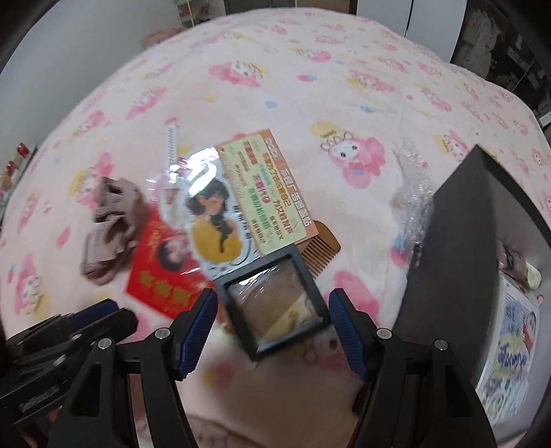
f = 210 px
distance between the black framed box @ (276, 307) and the wooden comb @ (320, 248) (cm): 6.2
point (343, 107) distance from lens (cm): 25.1
closer to camera (point (224, 129) vs the wooden comb @ (320, 248)): wooden comb @ (320, 248)
